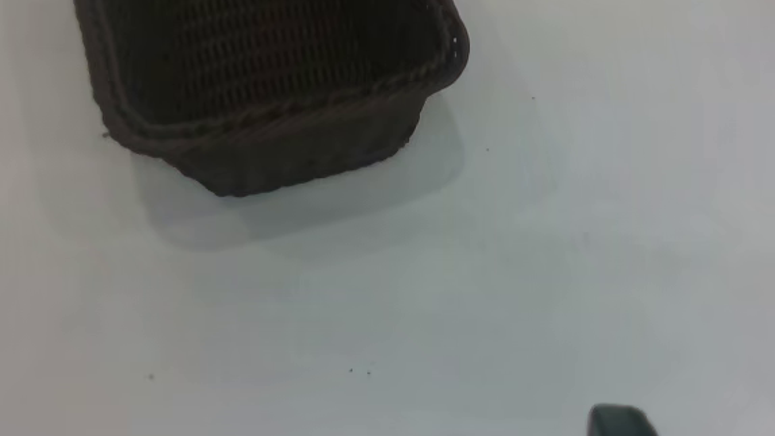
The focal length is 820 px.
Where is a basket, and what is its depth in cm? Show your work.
Position in the image: (297, 147)
Edge pixels: (87, 63), (466, 63)
Size in pixels = 466 - 87 = 379 px
Physical size ≈ 19.6 cm
Depth = focal length × physical size / size in pixels = 820 × 19.6 / 379 = 42.4 cm
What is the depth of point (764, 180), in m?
0.55
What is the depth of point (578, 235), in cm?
51.9
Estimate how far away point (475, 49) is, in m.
0.59
